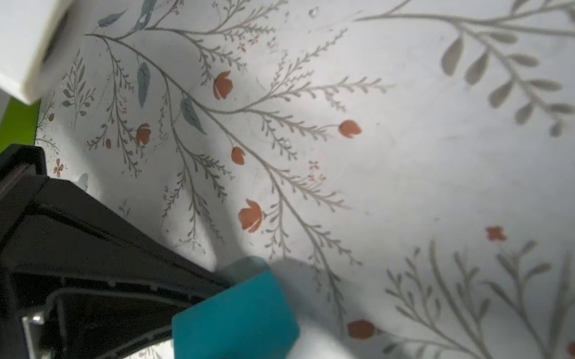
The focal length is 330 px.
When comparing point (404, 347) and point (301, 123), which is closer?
point (404, 347)

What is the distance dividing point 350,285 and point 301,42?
0.084 m

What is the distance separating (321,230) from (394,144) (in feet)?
0.113

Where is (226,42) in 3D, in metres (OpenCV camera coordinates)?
(-0.028, -0.057, 0.147)

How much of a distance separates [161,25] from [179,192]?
0.084 meters

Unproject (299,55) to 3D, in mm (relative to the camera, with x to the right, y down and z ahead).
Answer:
(3, -44, 132)

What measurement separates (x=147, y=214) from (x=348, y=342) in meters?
0.106

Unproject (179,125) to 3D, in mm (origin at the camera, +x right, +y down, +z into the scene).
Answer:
(-53, -25, 154)

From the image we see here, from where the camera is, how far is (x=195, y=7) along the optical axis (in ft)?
0.514

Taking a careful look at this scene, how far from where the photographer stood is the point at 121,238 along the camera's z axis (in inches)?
4.18

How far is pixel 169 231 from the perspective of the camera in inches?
5.93

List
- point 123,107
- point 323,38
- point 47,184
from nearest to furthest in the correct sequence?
1. point 47,184
2. point 323,38
3. point 123,107

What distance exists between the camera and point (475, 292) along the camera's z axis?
4.07 inches

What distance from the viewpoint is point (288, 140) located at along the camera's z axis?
13.0cm

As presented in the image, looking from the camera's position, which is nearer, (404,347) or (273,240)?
(404,347)

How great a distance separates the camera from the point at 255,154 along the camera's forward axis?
0.444 feet

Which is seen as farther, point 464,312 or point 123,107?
point 123,107

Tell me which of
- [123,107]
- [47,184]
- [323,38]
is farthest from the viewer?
[123,107]

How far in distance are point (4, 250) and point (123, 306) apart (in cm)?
5.0

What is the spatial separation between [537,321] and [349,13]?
9.9cm

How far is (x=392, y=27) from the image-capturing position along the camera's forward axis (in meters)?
0.119

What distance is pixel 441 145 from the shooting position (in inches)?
4.34

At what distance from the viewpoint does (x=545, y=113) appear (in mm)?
102
